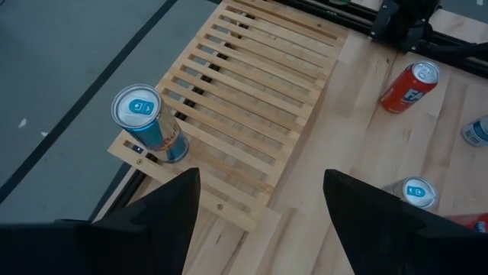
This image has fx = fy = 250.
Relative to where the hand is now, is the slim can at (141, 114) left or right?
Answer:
left
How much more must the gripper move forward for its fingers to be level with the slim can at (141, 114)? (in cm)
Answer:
14.7 centimetres
